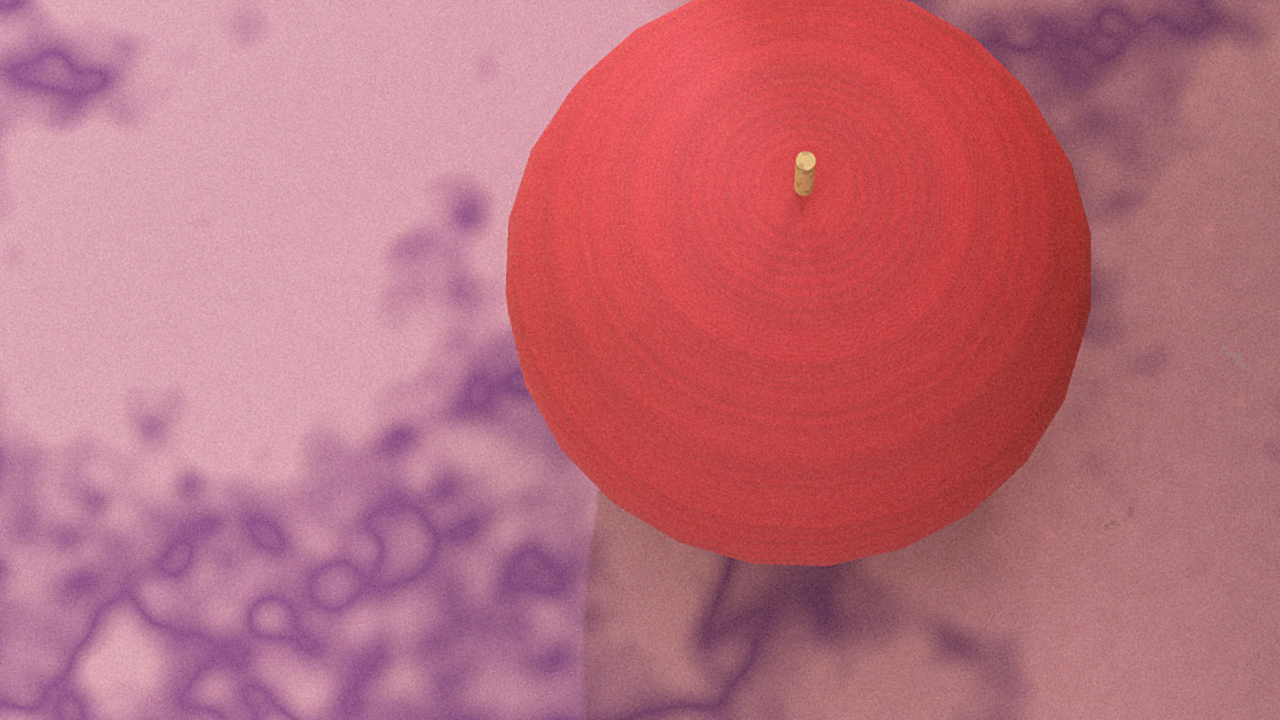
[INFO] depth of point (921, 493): 0.617 m
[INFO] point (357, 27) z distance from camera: 0.690 m
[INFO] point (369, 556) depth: 0.666 m
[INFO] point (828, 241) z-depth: 0.602 m
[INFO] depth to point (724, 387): 0.604 m
